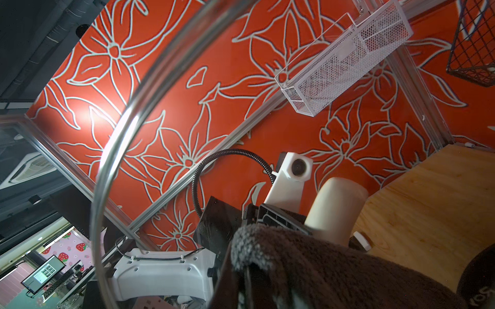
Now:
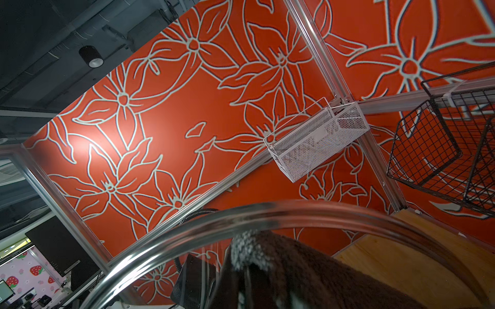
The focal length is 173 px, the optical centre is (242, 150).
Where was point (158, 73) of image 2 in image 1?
[146, 13]
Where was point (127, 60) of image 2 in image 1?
[110, 2]
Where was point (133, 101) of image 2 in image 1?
[125, 51]
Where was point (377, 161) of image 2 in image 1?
[415, 90]
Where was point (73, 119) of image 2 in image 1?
[68, 81]
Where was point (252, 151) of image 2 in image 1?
[263, 95]
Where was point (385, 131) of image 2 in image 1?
[430, 43]
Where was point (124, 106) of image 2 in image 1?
[117, 58]
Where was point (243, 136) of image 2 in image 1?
[251, 78]
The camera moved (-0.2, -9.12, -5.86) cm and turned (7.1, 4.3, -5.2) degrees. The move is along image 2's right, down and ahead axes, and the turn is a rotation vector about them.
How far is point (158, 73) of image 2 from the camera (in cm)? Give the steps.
In image 1: (146, 13)
Lens distortion: small, but non-square pixels can throw off triangulation
Depth ≈ 58.2 cm
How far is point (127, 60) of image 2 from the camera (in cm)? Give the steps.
In image 1: (110, 2)
Lens distortion: small, but non-square pixels can throw off triangulation
Depth ≈ 57.2 cm
